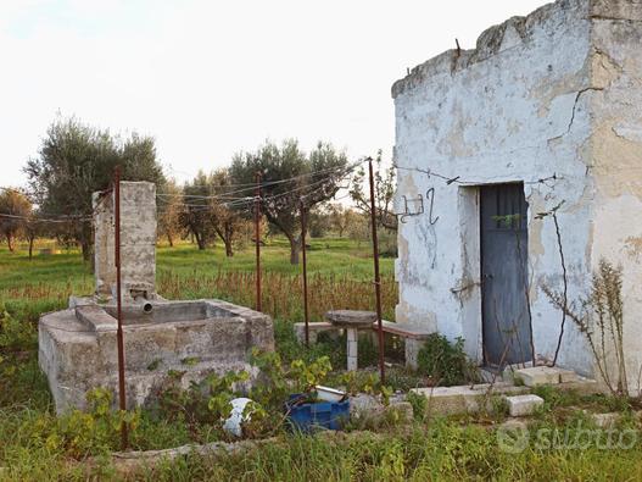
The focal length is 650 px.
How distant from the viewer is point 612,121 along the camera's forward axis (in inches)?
216

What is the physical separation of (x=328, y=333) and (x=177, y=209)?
767 inches

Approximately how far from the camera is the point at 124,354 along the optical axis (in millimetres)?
5375

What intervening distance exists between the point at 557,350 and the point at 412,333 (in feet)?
6.46

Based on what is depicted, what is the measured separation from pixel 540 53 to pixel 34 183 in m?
18.6

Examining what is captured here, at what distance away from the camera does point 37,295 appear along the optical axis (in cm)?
1126

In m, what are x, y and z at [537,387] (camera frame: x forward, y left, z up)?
(5.30, -1.74, -1.17)

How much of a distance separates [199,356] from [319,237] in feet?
106

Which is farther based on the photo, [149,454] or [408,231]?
[408,231]

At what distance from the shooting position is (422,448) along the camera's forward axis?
408 cm

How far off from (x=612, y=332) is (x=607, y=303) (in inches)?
9.2

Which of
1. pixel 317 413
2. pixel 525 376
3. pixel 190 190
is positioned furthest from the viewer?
pixel 190 190

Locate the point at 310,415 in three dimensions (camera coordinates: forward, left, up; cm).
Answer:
(444, 8, -119)

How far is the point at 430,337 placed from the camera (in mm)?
7306

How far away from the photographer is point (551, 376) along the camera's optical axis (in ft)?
17.8

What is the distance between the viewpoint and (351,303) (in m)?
9.90

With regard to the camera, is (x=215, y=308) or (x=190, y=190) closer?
(x=215, y=308)

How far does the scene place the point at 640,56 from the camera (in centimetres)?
556

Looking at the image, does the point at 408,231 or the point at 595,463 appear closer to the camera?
the point at 595,463

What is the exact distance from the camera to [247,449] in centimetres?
403

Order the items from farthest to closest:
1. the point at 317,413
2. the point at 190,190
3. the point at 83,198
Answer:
the point at 190,190 > the point at 83,198 > the point at 317,413

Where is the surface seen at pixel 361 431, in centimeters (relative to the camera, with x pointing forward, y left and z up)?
(442, -27, -128)

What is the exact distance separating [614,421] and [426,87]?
13.9 feet
